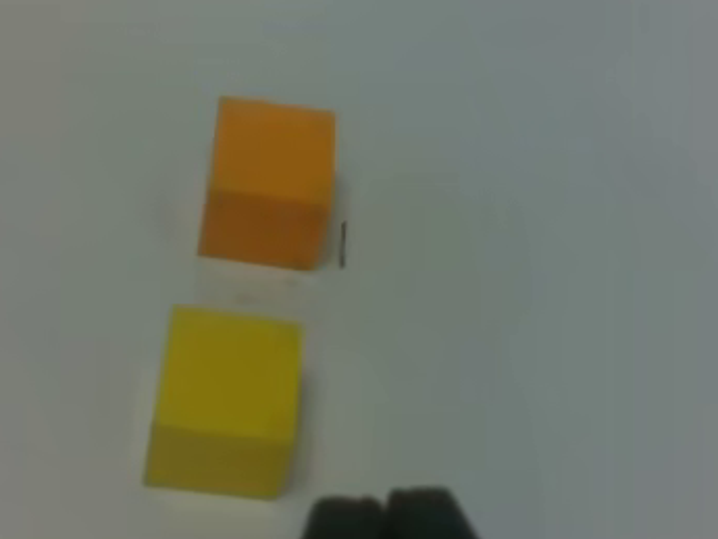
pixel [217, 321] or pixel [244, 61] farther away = pixel [244, 61]
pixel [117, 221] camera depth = 0.429m
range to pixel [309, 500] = 0.380m
